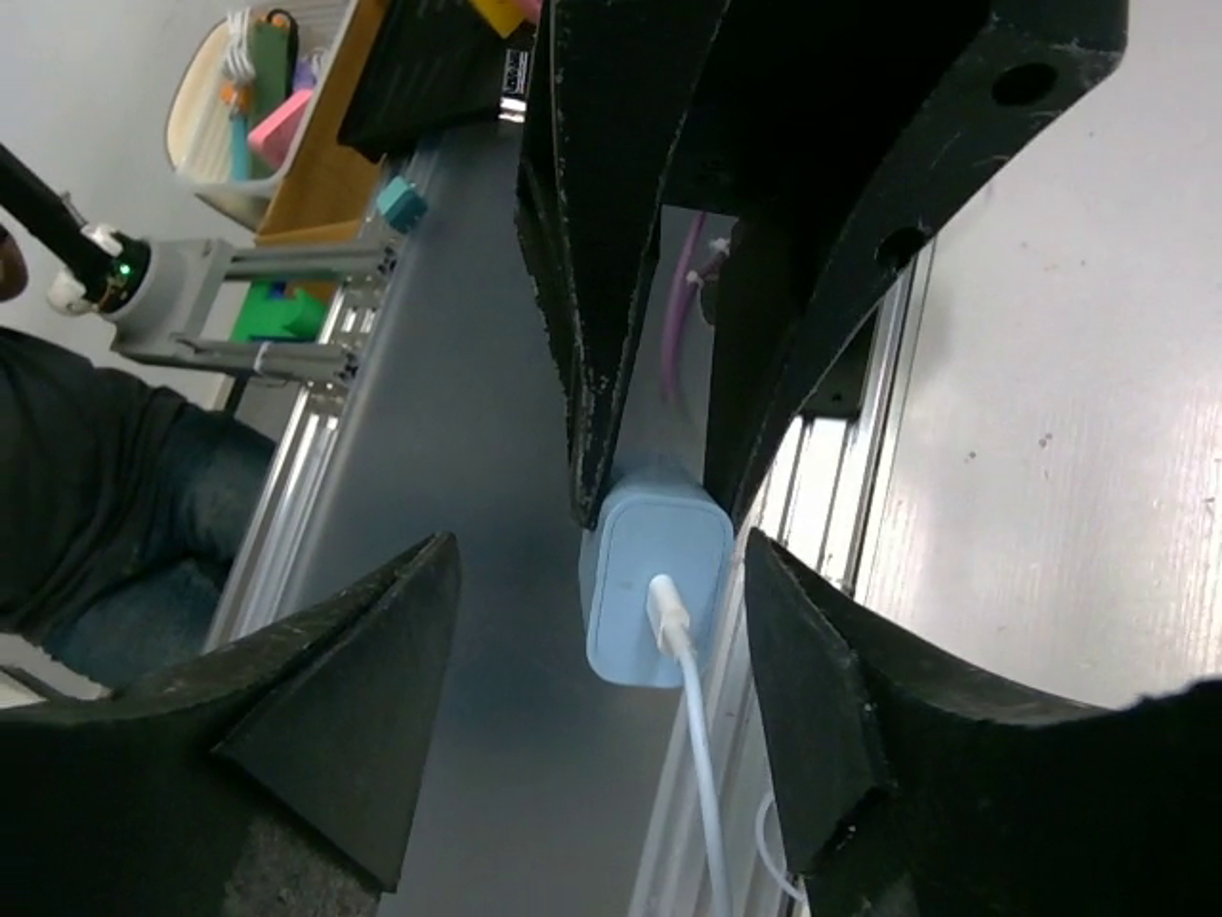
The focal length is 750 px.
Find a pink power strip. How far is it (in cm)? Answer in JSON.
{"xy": [277, 128], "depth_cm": 106.7}
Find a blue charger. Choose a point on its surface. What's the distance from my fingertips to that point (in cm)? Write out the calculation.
Where the fingertips would meet: at (599, 548), depth ≈ 14.9 cm
Blue charger: at (659, 524), depth ≈ 15.4 cm
Ahead = object depth - fingertip depth = 15.4 - 14.9 = 0.5 cm
Right of the fingertips ≈ 1.2 cm
Down from the fingertips ≈ -0.4 cm
Straight-line distance = √(ahead² + right² + down²) = √(0.5² + 1.2² + (-0.4)²) = 1.4 cm
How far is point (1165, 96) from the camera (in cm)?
47.2
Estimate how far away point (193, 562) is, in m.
1.021
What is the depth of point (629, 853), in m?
0.478
